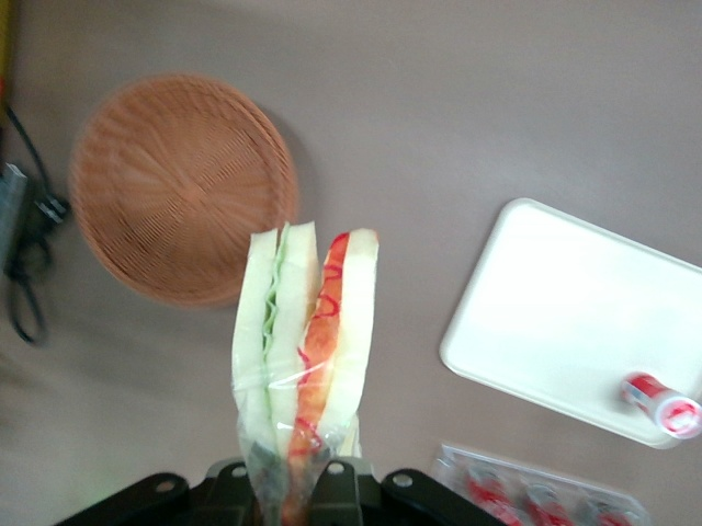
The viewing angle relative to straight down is 10 deg.
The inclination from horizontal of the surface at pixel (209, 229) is 1 deg.
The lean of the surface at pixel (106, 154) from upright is 45 deg.
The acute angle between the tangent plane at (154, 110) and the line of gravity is 49 deg.
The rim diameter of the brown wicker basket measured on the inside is 0.269 metres.
